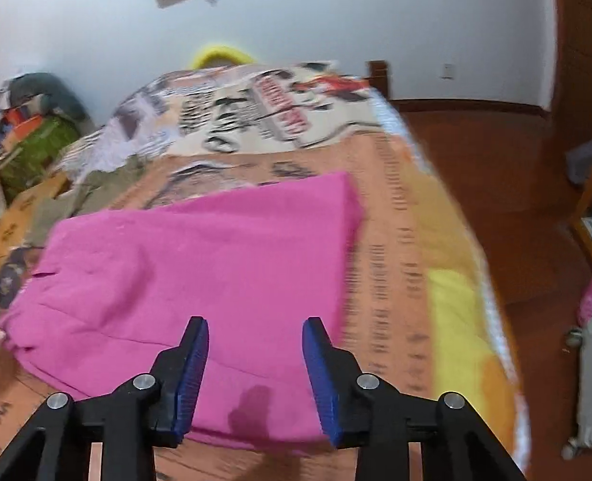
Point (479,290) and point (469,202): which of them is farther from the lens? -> point (469,202)
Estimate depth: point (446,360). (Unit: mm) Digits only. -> 198
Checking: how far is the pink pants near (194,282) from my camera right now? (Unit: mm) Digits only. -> 245
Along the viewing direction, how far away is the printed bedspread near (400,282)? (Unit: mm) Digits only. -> 245
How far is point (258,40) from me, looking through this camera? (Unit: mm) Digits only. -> 1254
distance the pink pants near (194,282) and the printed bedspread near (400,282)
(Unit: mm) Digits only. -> 179
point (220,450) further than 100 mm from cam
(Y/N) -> Y.
